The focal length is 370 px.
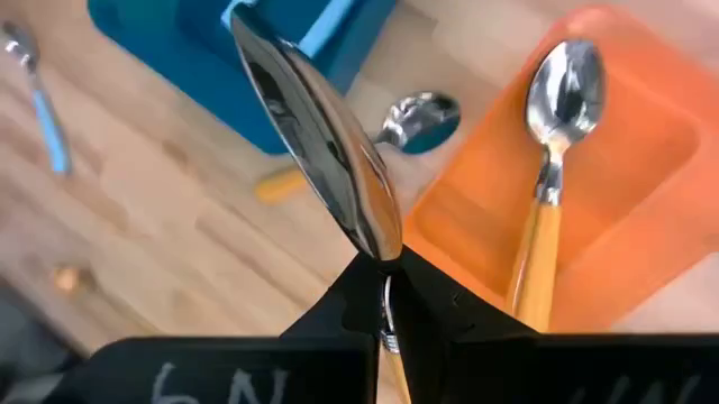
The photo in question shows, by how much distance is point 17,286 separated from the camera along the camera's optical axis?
526 mm

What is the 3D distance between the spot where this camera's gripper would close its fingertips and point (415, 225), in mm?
185

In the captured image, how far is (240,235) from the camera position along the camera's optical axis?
13.97 inches

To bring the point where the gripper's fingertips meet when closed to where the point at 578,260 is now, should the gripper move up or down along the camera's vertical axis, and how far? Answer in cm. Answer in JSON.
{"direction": "down", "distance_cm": 2.6}

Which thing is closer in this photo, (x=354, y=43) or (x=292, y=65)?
(x=292, y=65)

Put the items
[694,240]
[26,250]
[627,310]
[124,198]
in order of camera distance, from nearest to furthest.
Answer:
1. [694,240]
2. [627,310]
3. [124,198]
4. [26,250]

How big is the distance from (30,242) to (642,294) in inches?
26.55

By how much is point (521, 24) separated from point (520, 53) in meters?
0.017

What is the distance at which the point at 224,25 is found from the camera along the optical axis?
299mm

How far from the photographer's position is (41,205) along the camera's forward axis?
45.2 cm

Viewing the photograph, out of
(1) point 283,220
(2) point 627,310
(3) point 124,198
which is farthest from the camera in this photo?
(3) point 124,198

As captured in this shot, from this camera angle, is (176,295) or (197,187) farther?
(176,295)

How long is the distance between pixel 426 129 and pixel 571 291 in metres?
0.158

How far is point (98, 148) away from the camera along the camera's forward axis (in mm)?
388

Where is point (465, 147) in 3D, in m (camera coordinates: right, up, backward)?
(0.077, 0.036, -0.261)

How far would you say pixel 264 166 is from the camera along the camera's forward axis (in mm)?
323

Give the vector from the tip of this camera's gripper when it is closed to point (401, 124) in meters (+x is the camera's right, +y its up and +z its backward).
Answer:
(0.021, 0.072, -0.155)

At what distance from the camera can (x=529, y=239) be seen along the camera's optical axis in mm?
237

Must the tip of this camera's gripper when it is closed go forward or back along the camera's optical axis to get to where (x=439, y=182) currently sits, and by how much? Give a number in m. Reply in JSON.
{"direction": "forward", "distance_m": 0.166}

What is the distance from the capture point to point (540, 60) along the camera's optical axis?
9.06 inches

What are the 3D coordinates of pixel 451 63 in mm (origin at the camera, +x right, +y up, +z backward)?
(64, 92, -249)

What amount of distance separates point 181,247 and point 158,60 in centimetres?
20.4

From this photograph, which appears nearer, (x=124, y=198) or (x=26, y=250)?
(x=124, y=198)

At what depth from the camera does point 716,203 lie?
22.1 centimetres

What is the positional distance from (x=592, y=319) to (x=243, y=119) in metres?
0.288

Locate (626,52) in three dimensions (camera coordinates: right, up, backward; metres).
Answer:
(0.159, 0.087, -0.214)

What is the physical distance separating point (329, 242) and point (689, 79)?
26.7 cm
